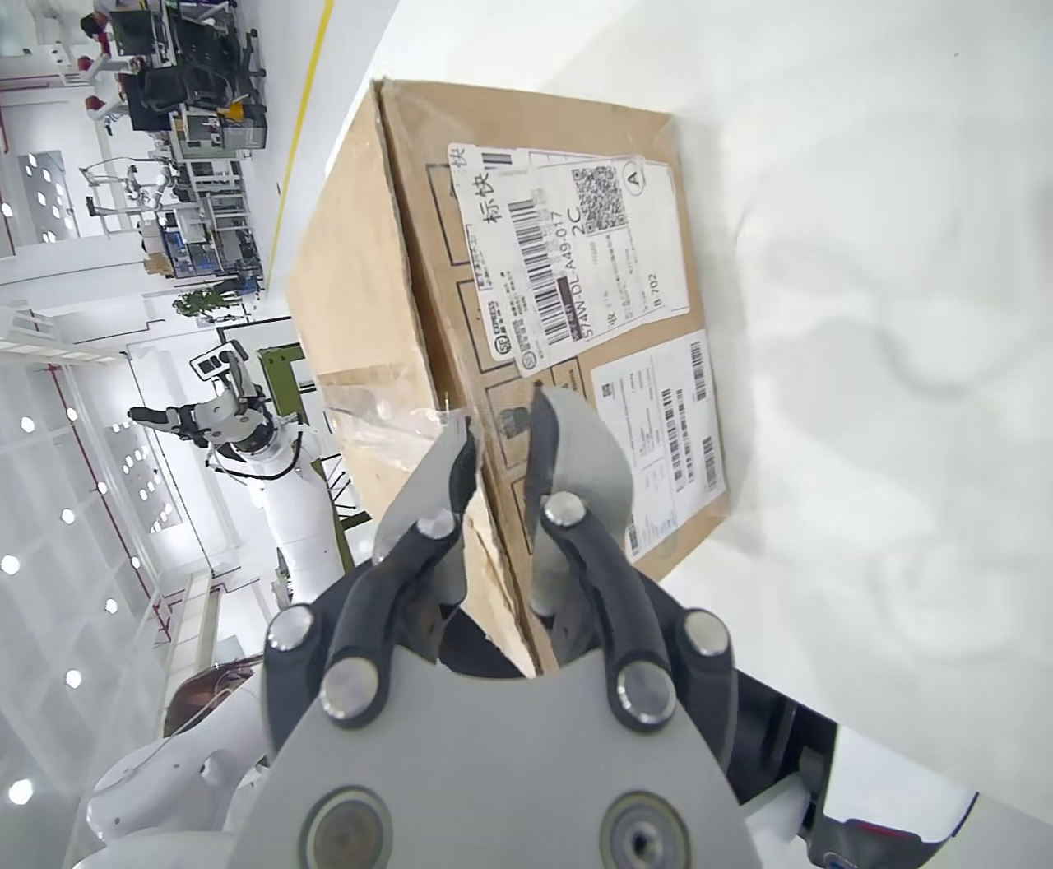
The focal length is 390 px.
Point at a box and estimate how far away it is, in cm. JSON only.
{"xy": [404, 327], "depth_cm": 15.2}
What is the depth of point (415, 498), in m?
0.094
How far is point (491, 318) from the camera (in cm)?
14.7
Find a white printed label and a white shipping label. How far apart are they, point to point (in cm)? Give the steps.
White printed label: at (576, 254), depth ≈ 16.7 cm
White shipping label: at (656, 402), depth ≈ 20.1 cm
Difference in the image plane ≈ 7.8 cm
Depth difference = 20.1 − 16.7 = 3.4 cm
Total distance = √(difference in the image plane² + depth difference²) = √(7.8² + 3.4²) = 8.5 cm
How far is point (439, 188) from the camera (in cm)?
13.3
